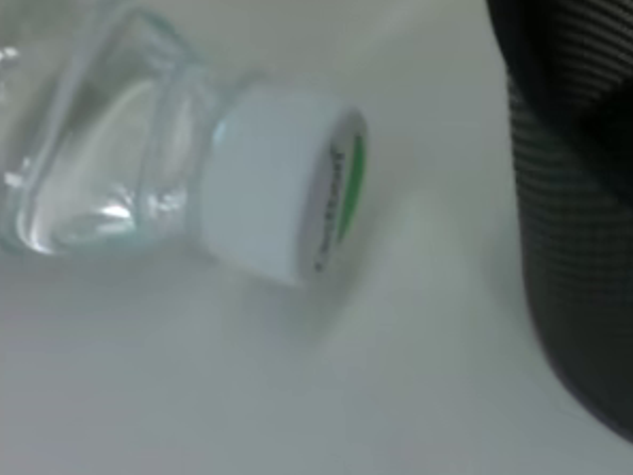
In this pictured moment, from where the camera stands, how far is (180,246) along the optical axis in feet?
0.83

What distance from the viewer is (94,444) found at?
0.792 feet

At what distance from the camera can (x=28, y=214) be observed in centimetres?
22.3

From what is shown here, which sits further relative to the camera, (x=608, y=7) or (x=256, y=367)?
(x=256, y=367)

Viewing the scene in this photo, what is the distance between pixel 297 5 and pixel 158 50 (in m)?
0.06

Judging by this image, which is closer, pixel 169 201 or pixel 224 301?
pixel 169 201

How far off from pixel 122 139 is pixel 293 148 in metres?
0.03

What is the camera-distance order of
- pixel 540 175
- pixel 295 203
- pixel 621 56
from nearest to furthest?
pixel 540 175 → pixel 295 203 → pixel 621 56

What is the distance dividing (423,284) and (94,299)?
0.208 ft

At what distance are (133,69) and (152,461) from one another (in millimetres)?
72

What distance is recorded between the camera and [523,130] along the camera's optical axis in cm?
15.4

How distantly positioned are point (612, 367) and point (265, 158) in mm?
64

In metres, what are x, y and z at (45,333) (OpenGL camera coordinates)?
(-0.051, -0.018, -0.252)

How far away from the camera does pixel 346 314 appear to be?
24.2 cm

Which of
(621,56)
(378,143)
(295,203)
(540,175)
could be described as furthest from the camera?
(378,143)

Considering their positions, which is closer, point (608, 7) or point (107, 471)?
point (608, 7)

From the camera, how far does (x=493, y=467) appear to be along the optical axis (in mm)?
225

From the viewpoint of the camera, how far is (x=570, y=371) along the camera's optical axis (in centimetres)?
22.1

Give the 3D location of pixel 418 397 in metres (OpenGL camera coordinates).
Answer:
(0.019, -0.029, -0.233)

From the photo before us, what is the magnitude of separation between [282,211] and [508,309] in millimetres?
53

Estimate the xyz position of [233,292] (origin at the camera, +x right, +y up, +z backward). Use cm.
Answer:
(-1.6, -1.1, -24.8)

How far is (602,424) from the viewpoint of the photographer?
0.22m

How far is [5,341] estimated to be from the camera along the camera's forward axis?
0.830ft
